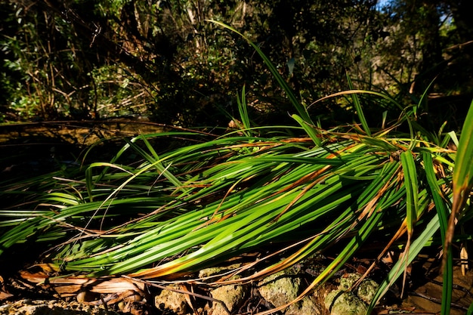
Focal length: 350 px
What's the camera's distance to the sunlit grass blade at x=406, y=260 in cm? ~52.7 cm
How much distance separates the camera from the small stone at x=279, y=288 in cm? ~63.0 cm
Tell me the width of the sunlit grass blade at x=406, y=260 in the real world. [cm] ~1.6 cm
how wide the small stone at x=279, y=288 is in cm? ~7.6 cm
